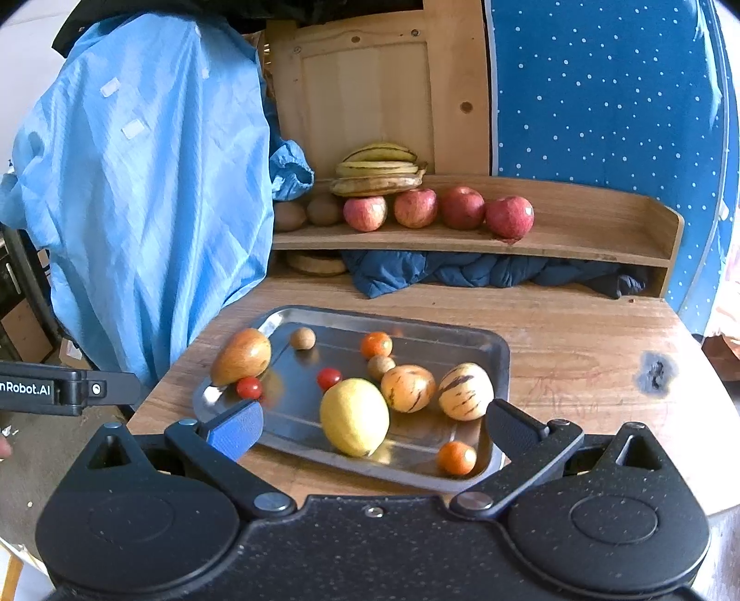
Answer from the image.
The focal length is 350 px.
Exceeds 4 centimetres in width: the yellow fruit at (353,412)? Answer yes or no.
yes
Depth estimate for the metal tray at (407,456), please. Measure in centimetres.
About 27.3 centimetres.
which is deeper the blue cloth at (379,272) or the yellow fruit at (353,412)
The blue cloth, it's more distant.
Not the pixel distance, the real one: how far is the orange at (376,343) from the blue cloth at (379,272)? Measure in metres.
Close to 0.152 metres.
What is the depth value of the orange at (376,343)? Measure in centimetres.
Depth: 36.6 centimetres.
